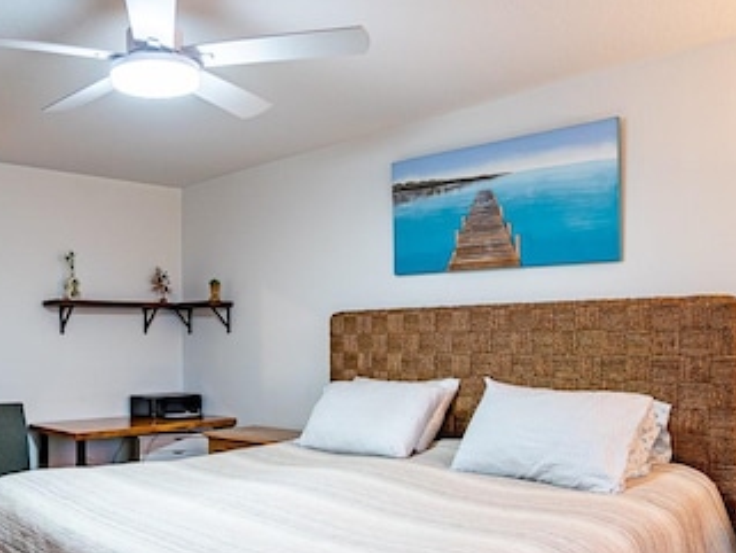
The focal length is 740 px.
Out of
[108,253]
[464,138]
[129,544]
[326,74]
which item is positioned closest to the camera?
[129,544]

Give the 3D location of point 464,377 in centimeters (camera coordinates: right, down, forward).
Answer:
(44, 49, 358)

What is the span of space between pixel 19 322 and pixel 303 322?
1803 millimetres

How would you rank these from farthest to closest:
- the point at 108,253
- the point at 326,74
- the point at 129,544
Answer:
the point at 108,253 → the point at 326,74 → the point at 129,544

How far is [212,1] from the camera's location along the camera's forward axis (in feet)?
7.81

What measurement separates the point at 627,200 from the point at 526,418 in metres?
1.04

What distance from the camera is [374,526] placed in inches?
81.2

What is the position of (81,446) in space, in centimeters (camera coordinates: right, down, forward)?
(-171, 101, 415)

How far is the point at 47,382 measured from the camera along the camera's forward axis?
14.8 feet

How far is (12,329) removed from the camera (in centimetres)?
436

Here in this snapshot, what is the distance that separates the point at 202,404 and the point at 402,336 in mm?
1920

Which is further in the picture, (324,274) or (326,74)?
(324,274)

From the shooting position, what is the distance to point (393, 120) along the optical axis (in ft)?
12.8

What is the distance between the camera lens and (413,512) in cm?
224

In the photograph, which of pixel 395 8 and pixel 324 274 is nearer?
pixel 395 8

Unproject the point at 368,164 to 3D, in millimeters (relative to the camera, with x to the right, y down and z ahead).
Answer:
(-19, -606, 4161)

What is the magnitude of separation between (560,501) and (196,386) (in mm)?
3336

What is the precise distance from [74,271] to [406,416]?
2605 mm

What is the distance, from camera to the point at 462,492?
8.32 ft

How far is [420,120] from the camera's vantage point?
3.91 m

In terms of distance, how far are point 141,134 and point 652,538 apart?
306cm

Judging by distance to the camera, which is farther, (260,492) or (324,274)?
(324,274)

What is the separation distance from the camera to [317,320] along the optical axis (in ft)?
14.4
